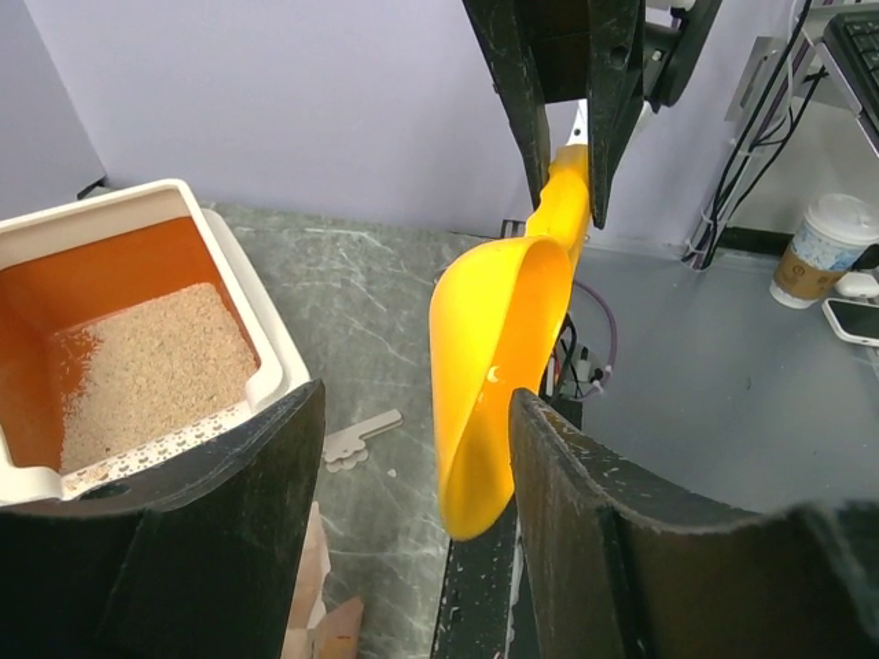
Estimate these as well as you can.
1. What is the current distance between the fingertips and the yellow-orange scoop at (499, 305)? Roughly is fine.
roughly 4 centimeters
